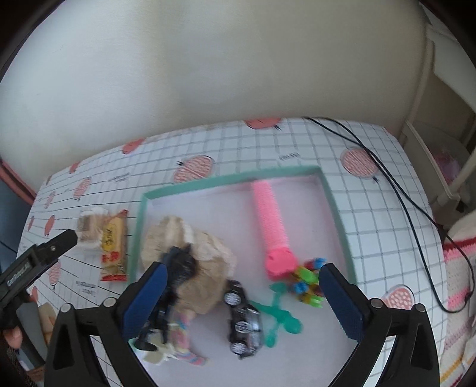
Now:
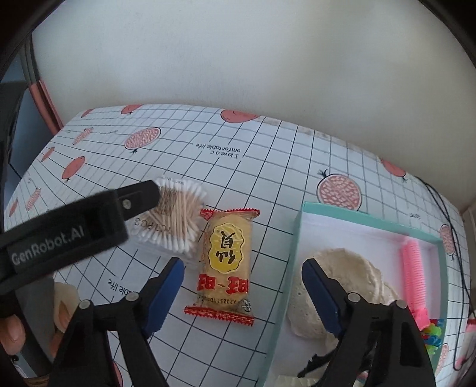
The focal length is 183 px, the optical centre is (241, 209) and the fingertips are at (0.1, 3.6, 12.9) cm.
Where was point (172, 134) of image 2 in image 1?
[97, 178]
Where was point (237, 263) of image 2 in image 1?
[113, 244]
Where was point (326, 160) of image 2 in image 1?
[185, 151]
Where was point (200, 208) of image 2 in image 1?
[104, 220]
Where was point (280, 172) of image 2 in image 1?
[150, 177]
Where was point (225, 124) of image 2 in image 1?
[124, 157]
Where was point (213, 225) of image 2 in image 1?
[105, 227]
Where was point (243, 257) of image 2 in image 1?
[116, 240]
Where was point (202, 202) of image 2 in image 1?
[106, 216]
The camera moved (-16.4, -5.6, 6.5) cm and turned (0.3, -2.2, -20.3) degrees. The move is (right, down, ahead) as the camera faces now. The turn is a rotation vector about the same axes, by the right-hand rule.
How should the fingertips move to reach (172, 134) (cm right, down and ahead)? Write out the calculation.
Same point in image 1: (97, 178)
Lens distortion: too large to triangulate
Depth by eye ≈ 26.8 cm
Right of the camera ≈ -11.3 cm
Down from the camera ≈ -12.3 cm
Offset = (right, down, depth) − fingertips = (-11.3, -12.3, 26.8) − (0.1, 3.6, 12.9) = (-11.4, -15.9, 13.9) cm
Would closing now pinch that exact spot? no
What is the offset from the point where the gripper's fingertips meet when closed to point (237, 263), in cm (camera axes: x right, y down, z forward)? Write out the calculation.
Same point in image 1: (113, 244)
Lens distortion: too large to triangulate
Depth by eye ≈ 13.8 cm
Right of the camera = (x − centre x) × depth ÷ focal length = (237 − 241) × 13.8 ÷ 183 = -0.3 cm
Down from the camera = (y − centre y) × depth ÷ focal length = (263 − 209) × 13.8 ÷ 183 = 4.1 cm
Offset = (right, down, depth) − fingertips = (-0.3, 4.1, 13.8) − (0.1, 3.6, 12.9) = (-0.4, 0.5, 0.9) cm
Would closing now pinch that exact spot? maybe
